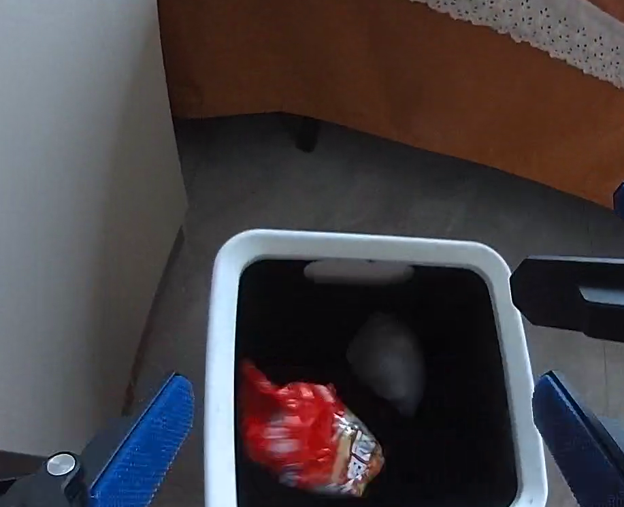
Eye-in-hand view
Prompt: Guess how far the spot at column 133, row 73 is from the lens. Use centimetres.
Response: About 28.2 cm.

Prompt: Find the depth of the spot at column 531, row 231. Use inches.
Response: Looks like 26.7 in.

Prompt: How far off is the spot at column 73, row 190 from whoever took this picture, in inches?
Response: About 9.8 in from the camera.

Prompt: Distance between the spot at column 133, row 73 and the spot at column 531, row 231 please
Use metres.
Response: Roughly 0.672 m.

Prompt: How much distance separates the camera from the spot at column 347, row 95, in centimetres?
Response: Close to 51.5 cm.

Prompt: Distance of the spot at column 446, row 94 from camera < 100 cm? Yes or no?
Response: Yes

